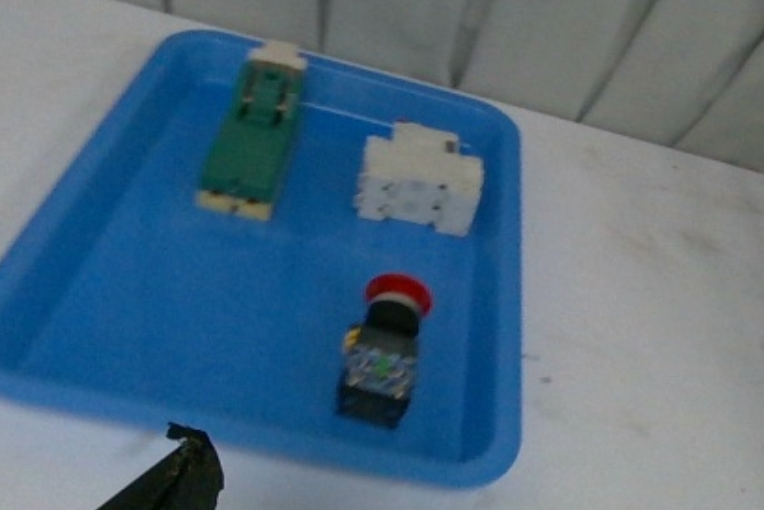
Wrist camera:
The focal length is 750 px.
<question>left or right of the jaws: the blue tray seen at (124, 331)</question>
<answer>left</answer>
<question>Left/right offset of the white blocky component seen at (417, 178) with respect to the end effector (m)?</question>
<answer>0.023 m to the left to line up with the white blocky component seen at (417, 178).</answer>
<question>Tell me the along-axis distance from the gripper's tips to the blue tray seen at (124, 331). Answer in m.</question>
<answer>0.244 m or so.</answer>
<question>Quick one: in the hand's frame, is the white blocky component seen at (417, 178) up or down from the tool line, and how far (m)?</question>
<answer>The up/down move of the end effector in its own frame that lines it up with the white blocky component seen at (417, 178) is 0.104 m down.</answer>
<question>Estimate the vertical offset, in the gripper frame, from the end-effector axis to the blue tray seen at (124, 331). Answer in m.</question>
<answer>In gripper coordinates, the vertical correction needed to align with the blue tray seen at (124, 331) is 0.140 m down.</answer>
